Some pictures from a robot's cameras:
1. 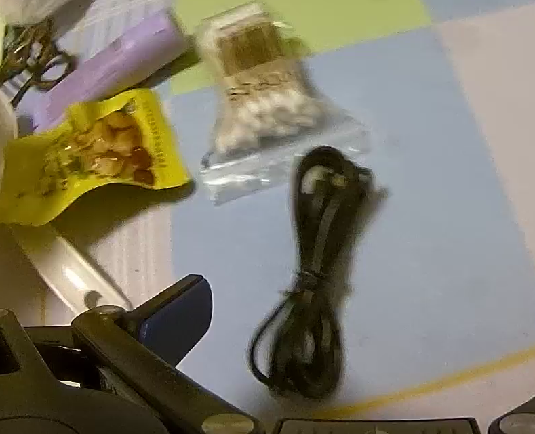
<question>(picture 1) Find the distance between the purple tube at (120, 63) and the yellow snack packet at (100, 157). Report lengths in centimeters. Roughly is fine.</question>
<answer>7 centimeters</answer>
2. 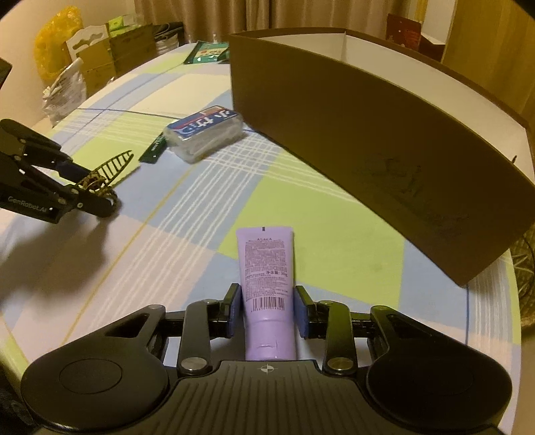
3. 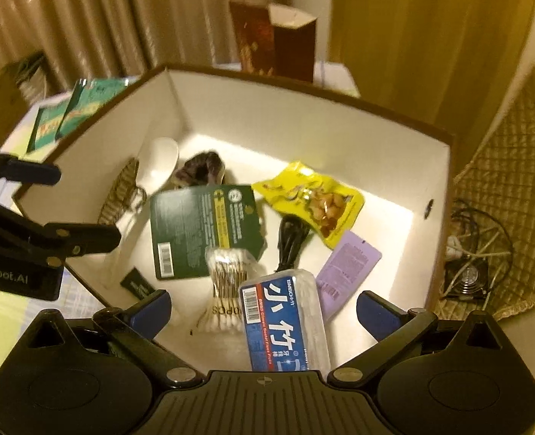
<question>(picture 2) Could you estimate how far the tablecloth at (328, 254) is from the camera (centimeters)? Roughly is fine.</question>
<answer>19 centimeters</answer>
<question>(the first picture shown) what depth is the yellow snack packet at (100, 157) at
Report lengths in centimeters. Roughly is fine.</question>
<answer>24 centimeters</answer>
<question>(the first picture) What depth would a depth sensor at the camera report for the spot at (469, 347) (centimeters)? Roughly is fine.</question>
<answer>18 centimeters</answer>
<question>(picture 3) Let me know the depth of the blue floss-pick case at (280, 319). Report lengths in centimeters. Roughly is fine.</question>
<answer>19 centimeters</answer>
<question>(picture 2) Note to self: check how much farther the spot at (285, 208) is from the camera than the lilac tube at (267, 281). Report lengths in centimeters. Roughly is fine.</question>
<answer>8 centimeters</answer>
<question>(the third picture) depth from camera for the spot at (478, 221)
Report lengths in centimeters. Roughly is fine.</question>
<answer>58 centimeters</answer>
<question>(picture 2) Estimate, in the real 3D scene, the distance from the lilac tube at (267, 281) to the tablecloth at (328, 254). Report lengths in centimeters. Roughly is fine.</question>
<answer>7 centimeters</answer>
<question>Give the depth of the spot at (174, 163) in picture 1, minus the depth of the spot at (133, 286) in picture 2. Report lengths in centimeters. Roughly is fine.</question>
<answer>8 centimeters</answer>
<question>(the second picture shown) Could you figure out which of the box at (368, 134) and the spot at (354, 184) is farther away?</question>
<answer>the spot at (354, 184)</answer>
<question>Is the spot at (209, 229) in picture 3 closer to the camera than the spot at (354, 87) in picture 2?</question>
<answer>no</answer>
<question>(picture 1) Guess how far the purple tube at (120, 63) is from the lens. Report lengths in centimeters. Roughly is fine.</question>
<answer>27 centimeters</answer>
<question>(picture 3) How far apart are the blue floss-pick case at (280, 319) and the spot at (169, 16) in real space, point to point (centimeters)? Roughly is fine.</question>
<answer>148 centimeters</answer>
